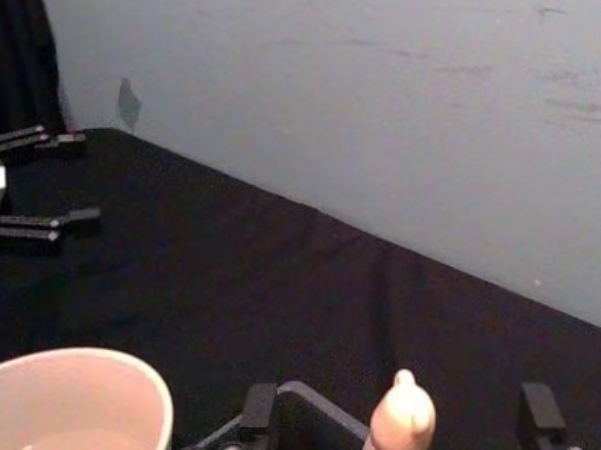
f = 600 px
Which would the camera see as farther away: the spot at x=232, y=131 or the spot at x=93, y=426?
The spot at x=232, y=131
Which would the camera see as farther away: the spot at x=232, y=294 or the spot at x=219, y=90?
The spot at x=219, y=90
Which would the camera see as farther away: the spot at x=434, y=102 or the spot at x=595, y=231?
The spot at x=434, y=102
How far are the spot at x=595, y=231 and the spot at x=434, y=102 from each other?
15.9 cm
How far does the spot at x=79, y=344 lie from the point of view of this shot?
45.7 cm
